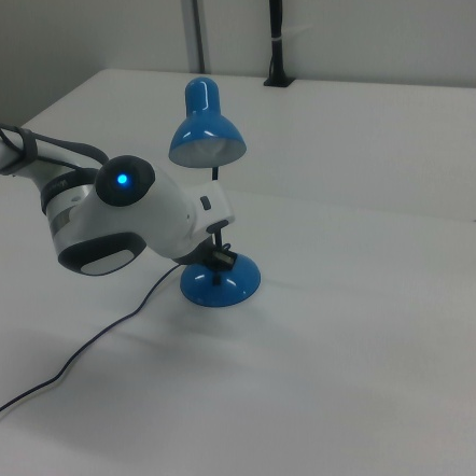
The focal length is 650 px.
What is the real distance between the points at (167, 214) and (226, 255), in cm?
21.3
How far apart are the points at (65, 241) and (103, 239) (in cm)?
5.0
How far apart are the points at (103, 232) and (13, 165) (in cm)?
13.7
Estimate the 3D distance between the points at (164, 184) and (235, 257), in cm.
23.8
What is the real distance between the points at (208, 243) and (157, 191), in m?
0.19
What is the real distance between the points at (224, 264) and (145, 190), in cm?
26.8
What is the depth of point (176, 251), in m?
0.88
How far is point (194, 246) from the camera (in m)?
0.89
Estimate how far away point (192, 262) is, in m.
0.94
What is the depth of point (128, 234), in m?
0.80
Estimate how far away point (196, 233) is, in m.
0.87
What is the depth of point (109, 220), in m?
0.78
